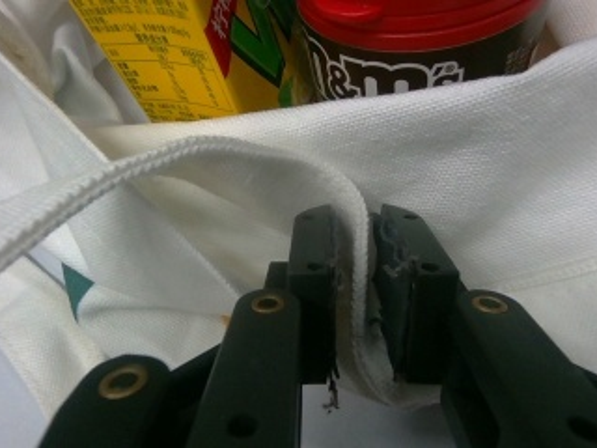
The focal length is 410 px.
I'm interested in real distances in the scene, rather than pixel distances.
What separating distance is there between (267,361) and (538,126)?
0.282ft

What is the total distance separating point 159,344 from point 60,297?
0.057 metres

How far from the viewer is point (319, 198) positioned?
0.092m

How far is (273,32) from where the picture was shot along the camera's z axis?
117 mm

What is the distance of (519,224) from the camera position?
112 millimetres

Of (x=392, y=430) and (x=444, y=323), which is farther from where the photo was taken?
(x=392, y=430)

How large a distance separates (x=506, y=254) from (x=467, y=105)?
41mm

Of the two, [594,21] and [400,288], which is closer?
[400,288]

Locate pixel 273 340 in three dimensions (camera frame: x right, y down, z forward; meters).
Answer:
(-0.004, 0.017, 0.061)

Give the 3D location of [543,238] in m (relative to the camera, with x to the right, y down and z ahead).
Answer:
(0.069, 0.004, 0.111)

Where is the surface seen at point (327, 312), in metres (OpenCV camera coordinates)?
(0.005, 0.016, 0.075)

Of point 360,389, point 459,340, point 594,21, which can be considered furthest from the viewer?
point 594,21

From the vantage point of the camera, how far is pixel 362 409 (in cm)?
11.3

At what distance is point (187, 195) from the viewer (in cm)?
11.7

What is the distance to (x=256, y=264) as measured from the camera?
11.1cm

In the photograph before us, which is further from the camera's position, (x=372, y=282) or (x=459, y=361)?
(x=372, y=282)

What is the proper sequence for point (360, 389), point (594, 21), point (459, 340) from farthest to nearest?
point (594, 21), point (360, 389), point (459, 340)

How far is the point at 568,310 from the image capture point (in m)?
0.098

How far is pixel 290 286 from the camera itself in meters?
0.073

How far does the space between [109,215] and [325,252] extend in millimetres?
56

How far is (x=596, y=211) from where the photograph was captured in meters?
0.107

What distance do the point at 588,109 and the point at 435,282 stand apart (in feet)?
0.217

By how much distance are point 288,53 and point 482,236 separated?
0.261ft
